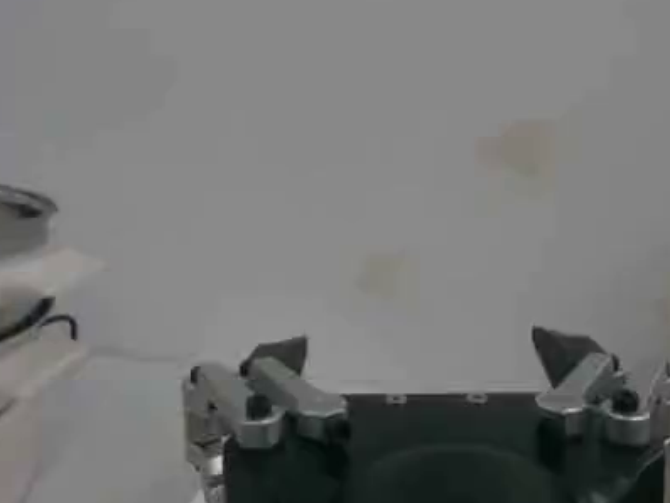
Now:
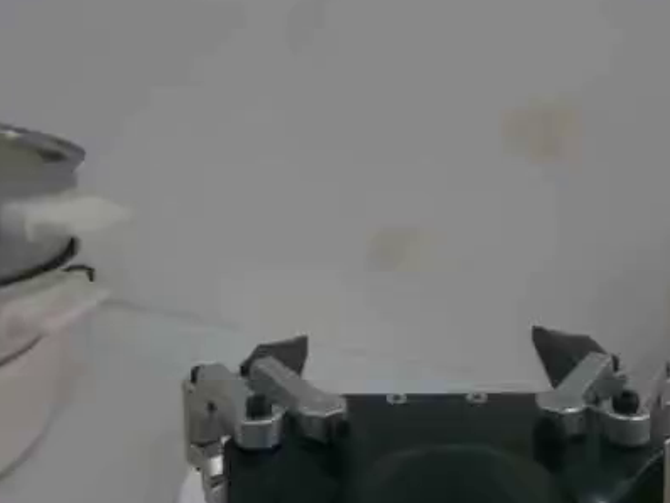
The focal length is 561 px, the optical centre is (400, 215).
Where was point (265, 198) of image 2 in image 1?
[247, 233]
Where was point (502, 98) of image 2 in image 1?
[478, 119]
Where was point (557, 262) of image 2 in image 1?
[544, 278]
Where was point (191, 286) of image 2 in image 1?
[176, 326]
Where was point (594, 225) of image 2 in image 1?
[579, 239]
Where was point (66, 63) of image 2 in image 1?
[37, 109]
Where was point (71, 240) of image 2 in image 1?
[43, 301]
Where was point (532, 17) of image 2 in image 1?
[502, 37]
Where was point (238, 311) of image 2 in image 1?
[226, 349]
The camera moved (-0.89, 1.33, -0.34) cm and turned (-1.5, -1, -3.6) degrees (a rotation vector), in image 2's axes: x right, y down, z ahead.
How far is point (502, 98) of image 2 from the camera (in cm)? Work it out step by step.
Same point in image 1: (478, 119)
Lens distortion: small
Corrected for the turn = (478, 119) rotated by (1.5, 1, 3.6) degrees = (495, 109)
Shift in y = 109 - 98 = 11 px
Pixels from centre = 109 - 215 = -106 px
Depth = (focal length × move down - pixels from centre × move ahead) / shift = (561 × 1.33 - (-106) × (-0.34)) / 11 = (746.13 - 36.04) / 11 = 710.09 / 11 = 64.6 cm
